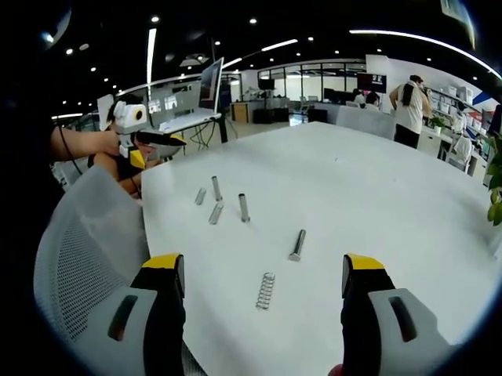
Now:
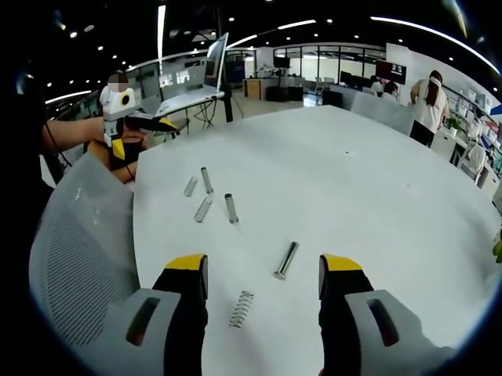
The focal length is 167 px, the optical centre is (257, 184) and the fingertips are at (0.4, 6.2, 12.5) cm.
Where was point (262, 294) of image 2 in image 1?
[281, 276]
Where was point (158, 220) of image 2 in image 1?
[172, 225]
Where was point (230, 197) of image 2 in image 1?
[243, 197]
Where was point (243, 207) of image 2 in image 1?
[253, 208]
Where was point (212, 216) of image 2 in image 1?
[224, 218]
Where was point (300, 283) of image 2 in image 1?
[313, 261]
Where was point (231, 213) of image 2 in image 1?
[244, 212]
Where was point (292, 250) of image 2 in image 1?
[302, 236]
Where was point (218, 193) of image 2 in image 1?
[227, 200]
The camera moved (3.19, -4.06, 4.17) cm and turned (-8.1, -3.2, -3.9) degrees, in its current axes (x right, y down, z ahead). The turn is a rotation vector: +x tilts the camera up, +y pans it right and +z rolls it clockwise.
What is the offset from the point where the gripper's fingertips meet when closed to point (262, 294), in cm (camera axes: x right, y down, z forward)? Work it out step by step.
In image 1: (281, 276)
Lens distortion: too large to triangulate
Estimated depth ≈ 17.6 cm
Right of the camera ≈ 0.6 cm
Down from the camera ≈ 13.9 cm
Offset = (right, down, depth) − fingertips = (0.6, 13.9, 17.6) − (0.4, 6.2, 12.5) = (0.2, 7.7, 5.1) cm
Would the fingertips close on that exact spot? no
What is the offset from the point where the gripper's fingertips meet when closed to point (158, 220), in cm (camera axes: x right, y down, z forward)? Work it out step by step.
In image 1: (172, 225)
Lens distortion: too large to triangulate
Estimated depth ≈ 27.8 cm
Right of the camera ≈ -19.3 cm
Down from the camera ≈ 7.0 cm
Offset = (right, down, depth) − fingertips = (-19.3, 7.0, 27.8) − (0.4, 6.2, 12.5) = (-19.7, 0.8, 15.3) cm
Would the fingertips close on that exact spot? no
